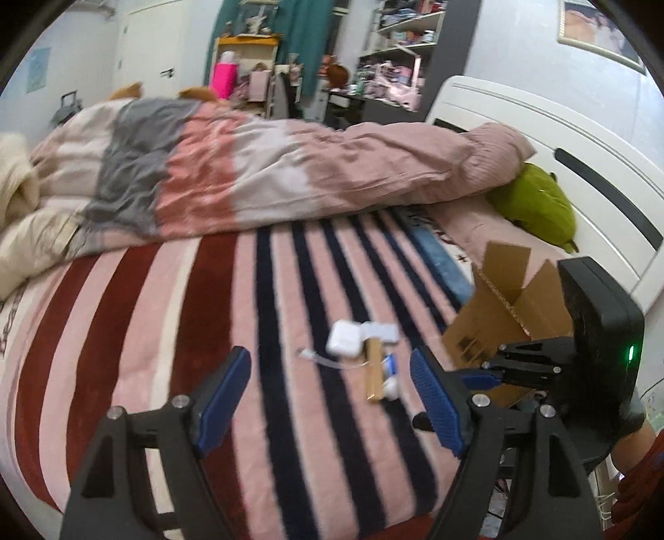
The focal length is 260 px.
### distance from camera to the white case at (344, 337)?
32.3 centimeters

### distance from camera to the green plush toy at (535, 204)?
54.9 centimeters

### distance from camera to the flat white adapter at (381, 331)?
34.7 centimeters

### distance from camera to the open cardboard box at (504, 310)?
23.6 centimeters

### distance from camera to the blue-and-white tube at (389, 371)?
29.0 centimeters

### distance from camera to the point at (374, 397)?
27.0 centimeters

